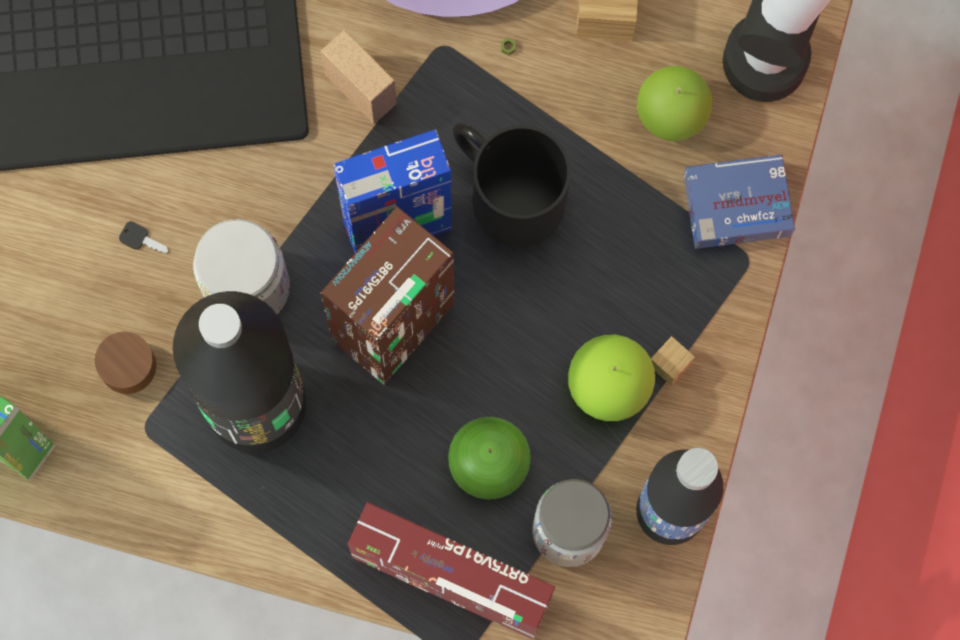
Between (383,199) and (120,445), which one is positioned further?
(120,445)

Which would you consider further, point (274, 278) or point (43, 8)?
point (43, 8)

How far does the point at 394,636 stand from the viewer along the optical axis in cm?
267.5

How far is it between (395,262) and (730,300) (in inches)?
13.52

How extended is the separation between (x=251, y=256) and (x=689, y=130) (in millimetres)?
402

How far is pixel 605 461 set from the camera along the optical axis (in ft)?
6.50

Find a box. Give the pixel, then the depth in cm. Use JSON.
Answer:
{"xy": [394, 185], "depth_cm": 184.5}

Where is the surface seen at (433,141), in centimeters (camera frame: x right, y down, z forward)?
(-3.8, -14.5, 185.4)

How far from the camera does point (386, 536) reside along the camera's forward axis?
6.128 feet

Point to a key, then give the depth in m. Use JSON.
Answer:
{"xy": [139, 237], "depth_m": 2.019}

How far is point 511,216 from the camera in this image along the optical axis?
1.93 meters

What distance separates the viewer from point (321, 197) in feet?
6.67

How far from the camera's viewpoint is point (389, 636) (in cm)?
267.5

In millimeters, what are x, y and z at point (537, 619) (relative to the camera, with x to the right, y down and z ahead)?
(47, 243, 1854)

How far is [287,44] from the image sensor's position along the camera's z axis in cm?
205.2

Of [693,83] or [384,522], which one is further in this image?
[693,83]

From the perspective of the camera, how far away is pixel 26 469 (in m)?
1.94

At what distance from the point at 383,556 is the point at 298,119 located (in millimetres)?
418

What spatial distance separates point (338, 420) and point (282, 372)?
0.22m
